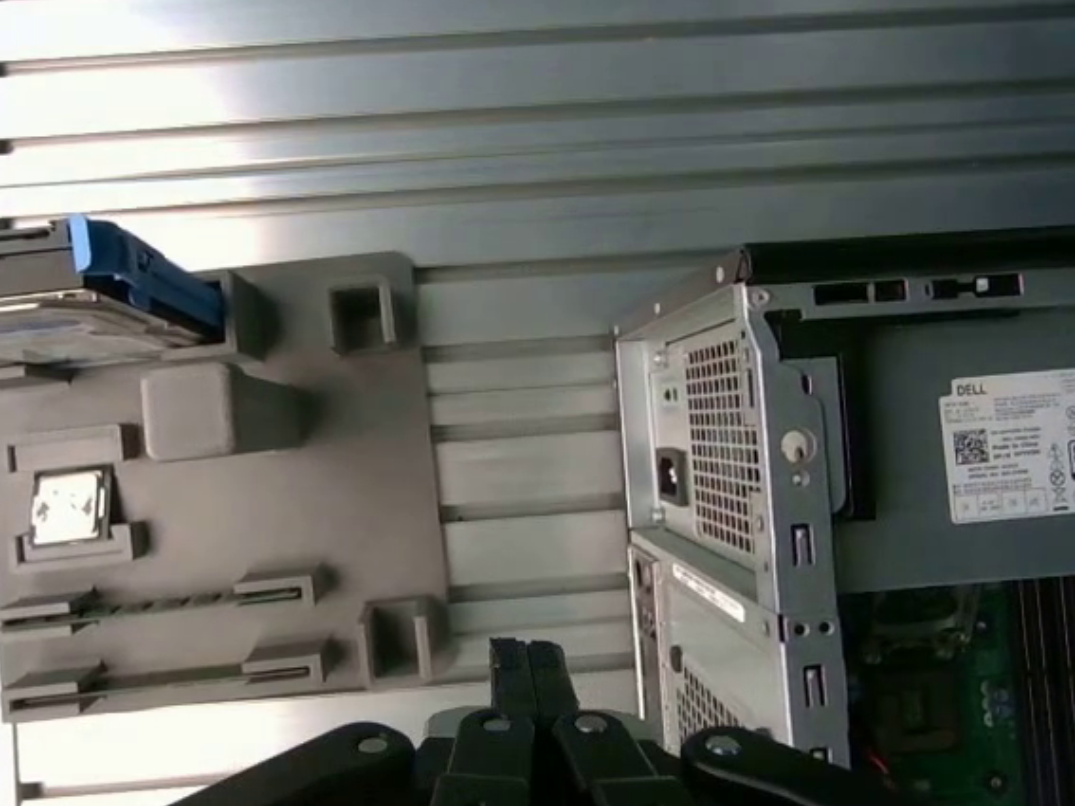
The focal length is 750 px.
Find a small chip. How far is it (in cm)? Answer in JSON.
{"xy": [67, 501], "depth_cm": 35.1}
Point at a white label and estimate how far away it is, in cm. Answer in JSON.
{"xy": [1007, 425], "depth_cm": 22.0}
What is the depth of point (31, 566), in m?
0.346
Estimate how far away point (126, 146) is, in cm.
37.4
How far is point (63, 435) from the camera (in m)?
0.349
